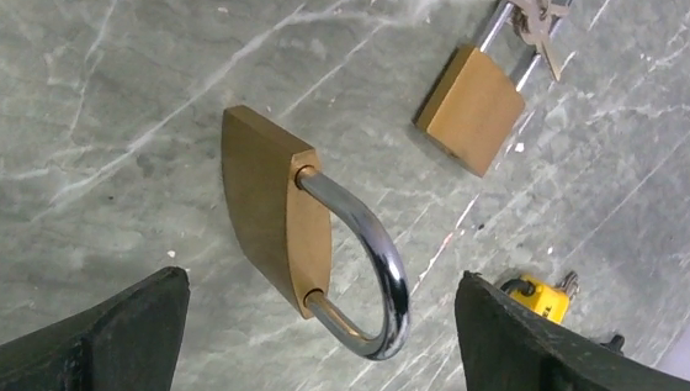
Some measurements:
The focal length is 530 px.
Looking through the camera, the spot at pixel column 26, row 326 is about 0.19 metres away.
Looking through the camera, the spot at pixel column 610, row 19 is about 0.32 metres away.
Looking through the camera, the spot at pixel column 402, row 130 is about 0.25 metres away.
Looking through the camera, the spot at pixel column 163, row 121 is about 0.19 metres away.
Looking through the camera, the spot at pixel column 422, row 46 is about 0.24 metres away.
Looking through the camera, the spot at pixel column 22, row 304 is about 0.18 metres away.
